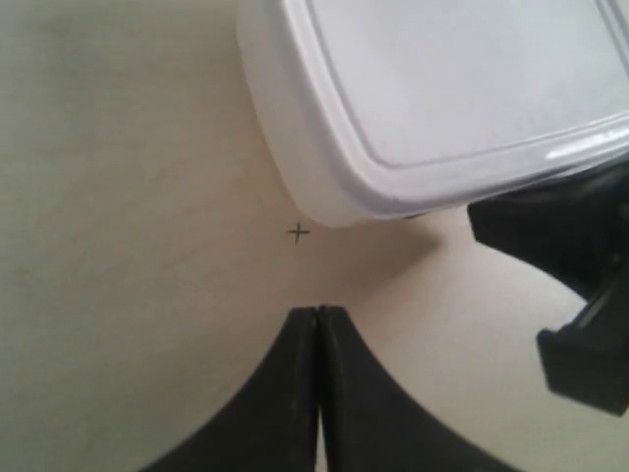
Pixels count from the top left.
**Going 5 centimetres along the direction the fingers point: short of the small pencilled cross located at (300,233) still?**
Yes

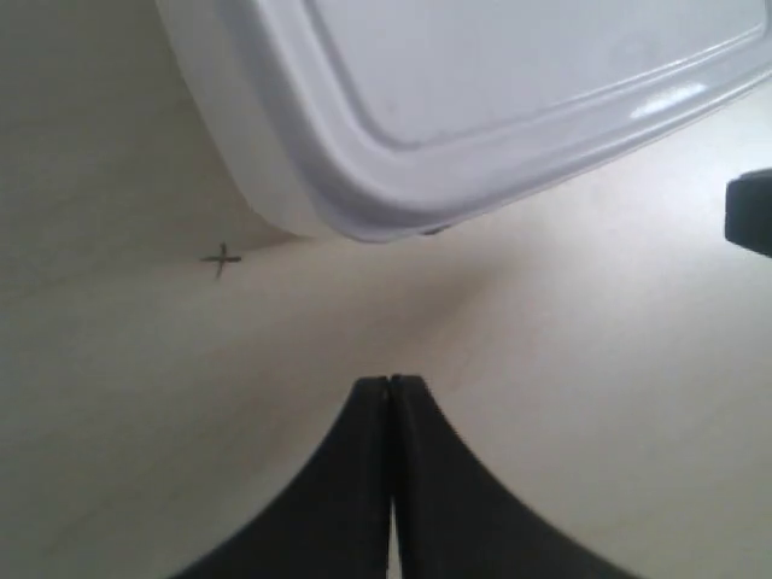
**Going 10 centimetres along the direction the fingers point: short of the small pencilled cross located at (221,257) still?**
No

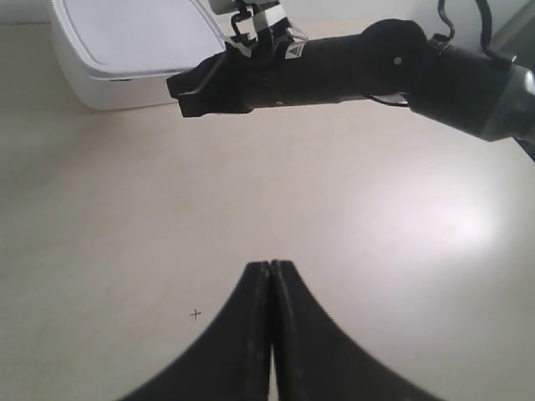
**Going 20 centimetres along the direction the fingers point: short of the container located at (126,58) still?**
Yes

